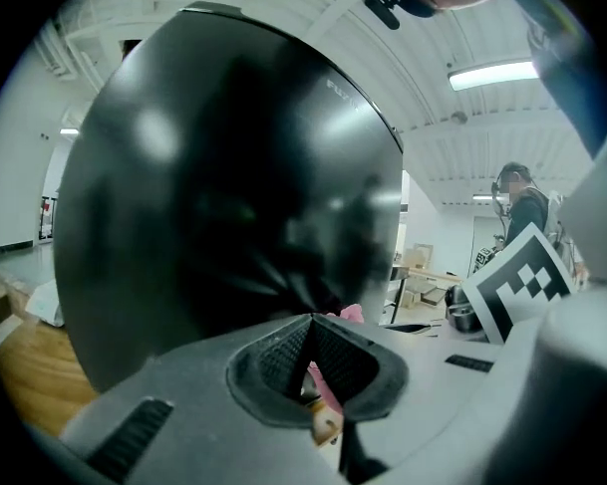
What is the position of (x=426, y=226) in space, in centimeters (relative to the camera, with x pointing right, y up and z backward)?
(420.2, 53.8, -427.6)

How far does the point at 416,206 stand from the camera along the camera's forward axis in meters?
4.60

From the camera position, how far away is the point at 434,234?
403.4 cm

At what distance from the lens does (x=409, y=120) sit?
1529 millimetres

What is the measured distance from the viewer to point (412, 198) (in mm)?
4749

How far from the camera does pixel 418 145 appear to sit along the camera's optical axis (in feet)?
6.40

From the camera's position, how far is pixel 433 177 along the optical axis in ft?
8.87

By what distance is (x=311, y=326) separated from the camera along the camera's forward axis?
10.2 cm

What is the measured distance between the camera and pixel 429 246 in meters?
4.16

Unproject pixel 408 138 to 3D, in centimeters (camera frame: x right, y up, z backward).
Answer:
(163.1, 163.1, -177.3)

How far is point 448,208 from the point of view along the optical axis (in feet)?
11.93

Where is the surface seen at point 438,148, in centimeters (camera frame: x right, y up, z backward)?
(237.0, 166.1, -183.1)
